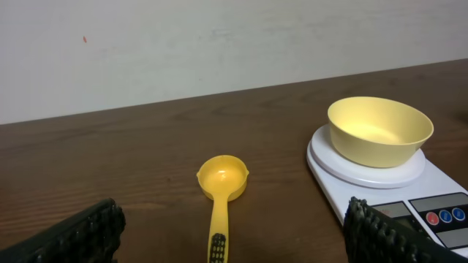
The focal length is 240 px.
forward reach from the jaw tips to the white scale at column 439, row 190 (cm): 14.2
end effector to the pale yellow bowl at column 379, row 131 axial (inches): 9.2
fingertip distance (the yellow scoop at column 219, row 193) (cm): 20.8
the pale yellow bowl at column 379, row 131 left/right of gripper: right
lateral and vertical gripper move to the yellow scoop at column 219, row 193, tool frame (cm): left: 2.0; down: 12.8
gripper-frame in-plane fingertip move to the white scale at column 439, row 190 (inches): right: 9.1; down: 4.2
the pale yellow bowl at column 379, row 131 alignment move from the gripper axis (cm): right: 20.5; down: 7.5
